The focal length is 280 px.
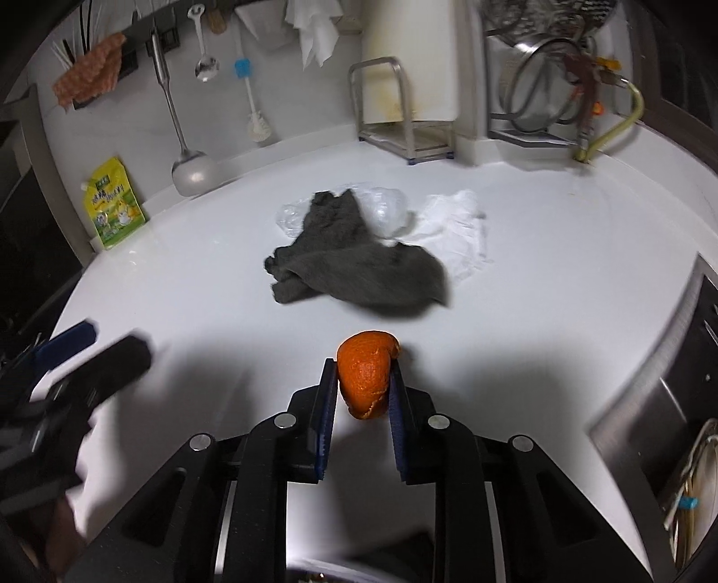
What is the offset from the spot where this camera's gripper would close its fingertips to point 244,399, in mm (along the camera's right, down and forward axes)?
(-70, 18, 17)

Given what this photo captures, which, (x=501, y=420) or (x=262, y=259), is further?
(x=262, y=259)

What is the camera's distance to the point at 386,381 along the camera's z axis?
106 mm

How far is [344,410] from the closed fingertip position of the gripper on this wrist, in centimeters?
2.1

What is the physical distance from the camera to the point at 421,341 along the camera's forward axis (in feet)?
0.520

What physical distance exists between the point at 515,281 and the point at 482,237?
0.192 feet

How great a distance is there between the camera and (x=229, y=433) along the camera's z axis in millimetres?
131

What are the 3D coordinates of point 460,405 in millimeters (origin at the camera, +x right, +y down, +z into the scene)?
(51, 50, 128)

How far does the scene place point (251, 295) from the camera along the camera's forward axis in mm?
209

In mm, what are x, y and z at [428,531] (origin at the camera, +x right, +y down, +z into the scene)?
(29, 98, 88)

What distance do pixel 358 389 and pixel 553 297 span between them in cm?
15.7

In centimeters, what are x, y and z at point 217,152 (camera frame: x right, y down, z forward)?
(-28.2, -30.2, 42.7)

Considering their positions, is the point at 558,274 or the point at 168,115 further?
the point at 168,115

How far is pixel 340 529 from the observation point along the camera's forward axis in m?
0.094

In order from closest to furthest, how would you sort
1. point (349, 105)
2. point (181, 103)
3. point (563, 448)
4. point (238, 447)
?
point (238, 447) < point (563, 448) < point (181, 103) < point (349, 105)

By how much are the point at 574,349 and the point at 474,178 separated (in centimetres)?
26.3

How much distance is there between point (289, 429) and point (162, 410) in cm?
14.0

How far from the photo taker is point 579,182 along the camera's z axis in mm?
299

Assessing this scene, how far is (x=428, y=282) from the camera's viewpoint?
159 mm

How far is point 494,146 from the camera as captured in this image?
1.065 ft

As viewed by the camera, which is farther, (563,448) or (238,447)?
(563,448)

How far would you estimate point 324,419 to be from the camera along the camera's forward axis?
82 mm

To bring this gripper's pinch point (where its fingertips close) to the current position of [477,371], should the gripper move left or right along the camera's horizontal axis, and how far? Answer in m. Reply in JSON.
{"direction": "right", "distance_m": 0.063}

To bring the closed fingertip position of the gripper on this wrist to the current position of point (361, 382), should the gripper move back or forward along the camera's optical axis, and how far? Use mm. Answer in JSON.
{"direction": "back", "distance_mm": 24}

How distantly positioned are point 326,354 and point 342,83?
0.534 metres

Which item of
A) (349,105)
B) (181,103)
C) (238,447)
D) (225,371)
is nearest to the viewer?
(238,447)

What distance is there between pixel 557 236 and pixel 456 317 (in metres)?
0.156
